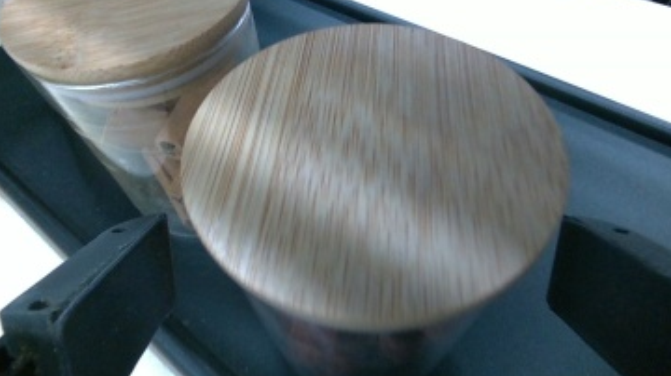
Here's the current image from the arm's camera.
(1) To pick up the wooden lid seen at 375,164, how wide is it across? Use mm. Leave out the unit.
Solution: 65
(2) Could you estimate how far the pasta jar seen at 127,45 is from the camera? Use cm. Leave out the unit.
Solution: 9.7
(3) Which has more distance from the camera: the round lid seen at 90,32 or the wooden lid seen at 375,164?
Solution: round lid
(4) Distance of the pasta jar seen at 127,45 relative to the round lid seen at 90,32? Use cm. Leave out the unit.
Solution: 1.3
